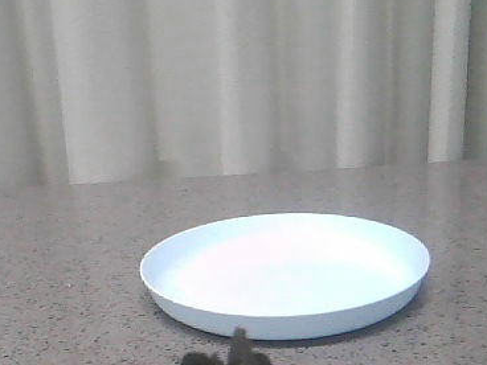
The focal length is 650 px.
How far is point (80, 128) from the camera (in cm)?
73.2
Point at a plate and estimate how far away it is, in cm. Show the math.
Position in the image: (282, 277)
Edges: (140, 276), (424, 276)
Span in the image = 424 - 140 = 284 px
True span ≈ 17.4 cm
Depth = focal length × true span / span in the image = 650 × 17.4 / 284 = 39.8 cm
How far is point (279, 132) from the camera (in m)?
0.75
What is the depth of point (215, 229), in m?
0.49
